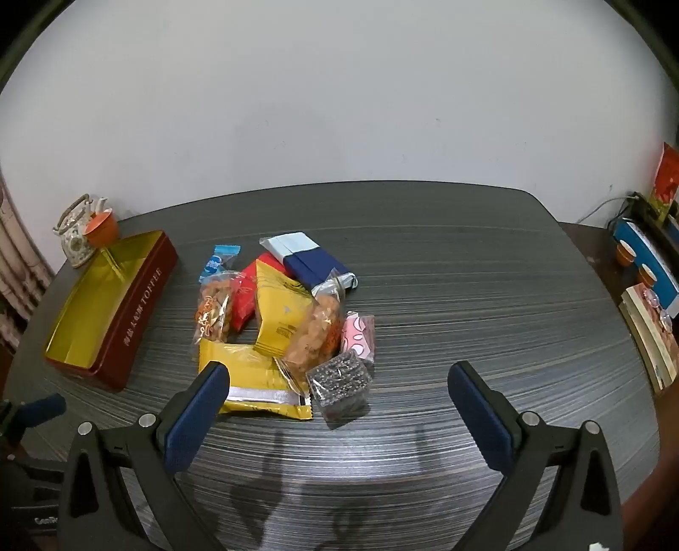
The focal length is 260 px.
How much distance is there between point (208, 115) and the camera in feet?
1.157

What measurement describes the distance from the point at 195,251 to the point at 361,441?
0.341m

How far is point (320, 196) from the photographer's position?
427 mm

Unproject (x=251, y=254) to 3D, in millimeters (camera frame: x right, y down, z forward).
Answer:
(-114, -44, 336)

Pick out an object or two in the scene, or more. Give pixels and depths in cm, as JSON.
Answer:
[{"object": "red packet", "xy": [245, 297], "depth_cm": 26.5}]

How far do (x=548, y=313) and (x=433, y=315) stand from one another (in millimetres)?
155

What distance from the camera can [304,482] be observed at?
15.6cm

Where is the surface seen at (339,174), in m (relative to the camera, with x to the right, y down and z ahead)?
(0.004, -0.208, 0.452)

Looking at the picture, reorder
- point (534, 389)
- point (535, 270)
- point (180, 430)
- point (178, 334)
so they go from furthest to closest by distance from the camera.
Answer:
point (535, 270)
point (178, 334)
point (534, 389)
point (180, 430)

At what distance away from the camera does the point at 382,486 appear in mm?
150

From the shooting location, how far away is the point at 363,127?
1.263 ft

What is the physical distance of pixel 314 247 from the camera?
0.999 ft

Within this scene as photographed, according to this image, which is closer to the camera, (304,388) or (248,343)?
(304,388)

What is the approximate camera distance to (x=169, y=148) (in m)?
0.387

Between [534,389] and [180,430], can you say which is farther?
[534,389]

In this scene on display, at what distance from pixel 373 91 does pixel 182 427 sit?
18.38 inches

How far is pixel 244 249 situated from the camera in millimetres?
345

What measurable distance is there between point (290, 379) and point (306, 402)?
0.100 feet
